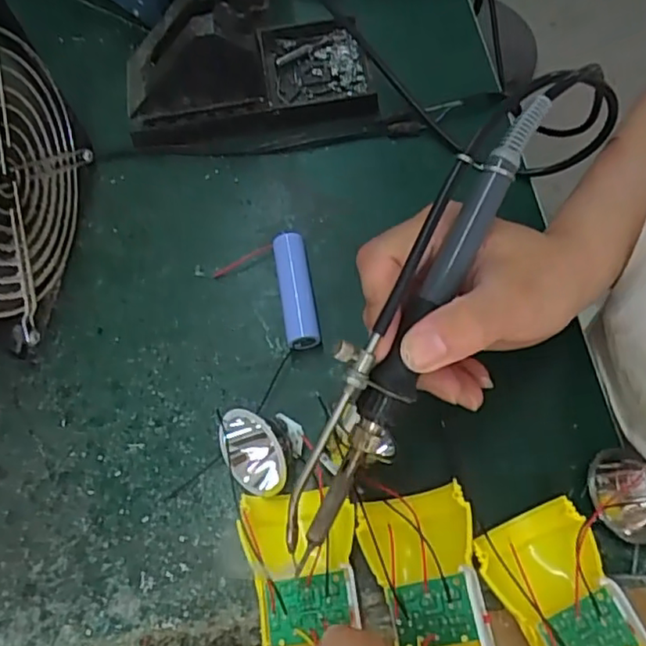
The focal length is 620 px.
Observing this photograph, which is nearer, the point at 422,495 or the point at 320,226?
the point at 422,495

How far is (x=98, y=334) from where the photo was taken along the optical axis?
0.34 meters

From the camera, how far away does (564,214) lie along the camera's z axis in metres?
0.30

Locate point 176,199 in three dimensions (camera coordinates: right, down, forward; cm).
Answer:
(-8.7, -7.4, 36.5)

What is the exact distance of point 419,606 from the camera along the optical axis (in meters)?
0.26

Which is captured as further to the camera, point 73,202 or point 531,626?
point 73,202

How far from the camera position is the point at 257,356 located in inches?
13.21

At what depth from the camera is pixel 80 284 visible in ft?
1.15

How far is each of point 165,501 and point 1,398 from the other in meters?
0.10

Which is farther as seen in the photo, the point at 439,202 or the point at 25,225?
the point at 25,225

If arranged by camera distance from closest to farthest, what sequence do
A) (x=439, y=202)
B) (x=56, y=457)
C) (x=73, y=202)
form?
(x=439, y=202) < (x=56, y=457) < (x=73, y=202)

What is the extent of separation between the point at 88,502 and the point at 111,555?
28 mm

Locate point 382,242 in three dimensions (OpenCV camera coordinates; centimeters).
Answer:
(2.4, -3.3, 24.7)

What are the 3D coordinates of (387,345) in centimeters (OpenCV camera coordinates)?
(2.6, 0.9, 24.4)

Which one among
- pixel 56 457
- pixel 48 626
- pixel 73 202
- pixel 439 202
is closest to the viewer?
pixel 439 202

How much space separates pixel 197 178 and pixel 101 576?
0.727 ft

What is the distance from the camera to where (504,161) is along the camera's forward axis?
241 mm

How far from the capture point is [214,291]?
0.35 m

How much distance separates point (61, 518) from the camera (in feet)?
1.00

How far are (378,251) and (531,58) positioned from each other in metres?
1.06

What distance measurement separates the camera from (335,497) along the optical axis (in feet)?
0.81

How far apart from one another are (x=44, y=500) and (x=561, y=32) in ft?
3.64

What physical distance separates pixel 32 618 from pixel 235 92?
0.29m
